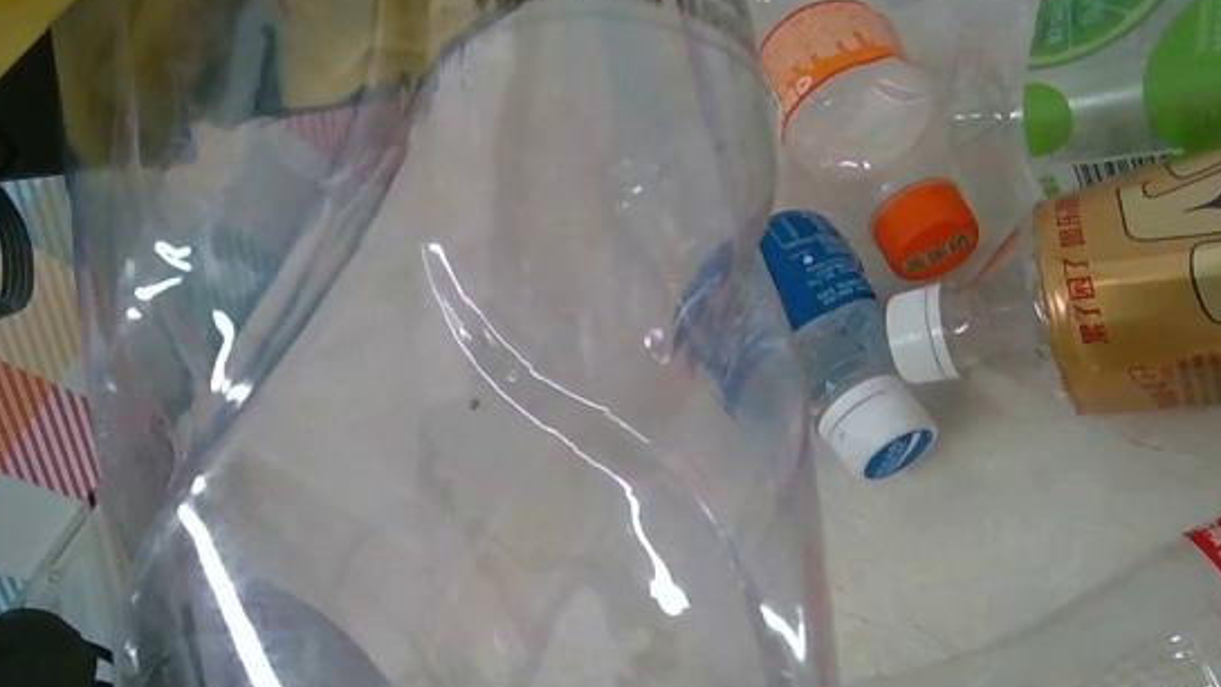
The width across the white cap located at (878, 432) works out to 3cm.
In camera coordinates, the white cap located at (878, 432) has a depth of 27cm.
